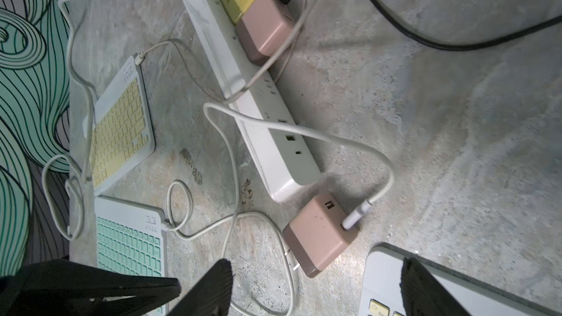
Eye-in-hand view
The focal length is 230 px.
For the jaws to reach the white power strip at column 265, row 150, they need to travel 0.036 m left, 0.005 m up and 0.086 m forward.
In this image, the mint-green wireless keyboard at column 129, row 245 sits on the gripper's left.
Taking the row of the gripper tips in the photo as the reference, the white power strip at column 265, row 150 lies above it.
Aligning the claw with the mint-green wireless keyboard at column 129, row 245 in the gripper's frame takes 0.303 m left and 0.230 m down.
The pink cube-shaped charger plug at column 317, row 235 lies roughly 0.076 m from the fingertips.
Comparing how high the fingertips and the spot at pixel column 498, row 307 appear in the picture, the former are higher.
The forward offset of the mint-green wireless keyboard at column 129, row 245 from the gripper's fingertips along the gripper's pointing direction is 0.204 m.
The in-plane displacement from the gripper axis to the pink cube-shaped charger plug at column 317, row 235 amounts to 0.003 m right and 0.047 m down.
